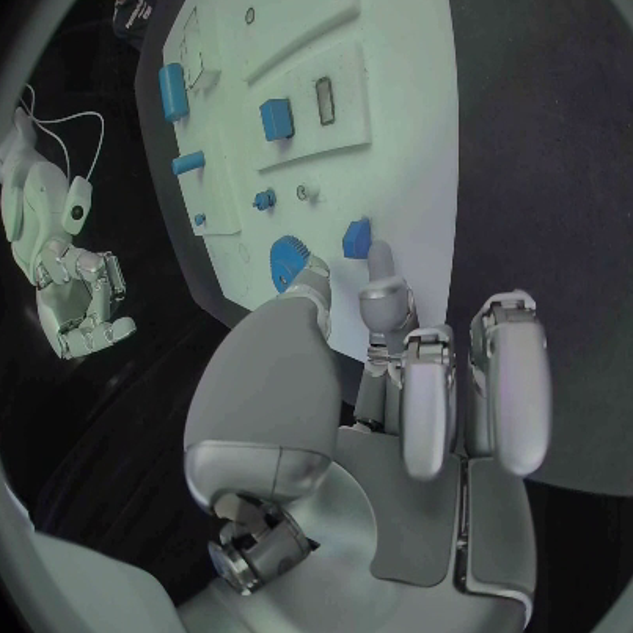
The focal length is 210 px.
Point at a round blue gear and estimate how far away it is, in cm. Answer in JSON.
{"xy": [289, 255], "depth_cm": 19.2}
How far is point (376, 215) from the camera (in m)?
0.148
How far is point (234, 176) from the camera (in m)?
0.201
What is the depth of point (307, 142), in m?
0.136
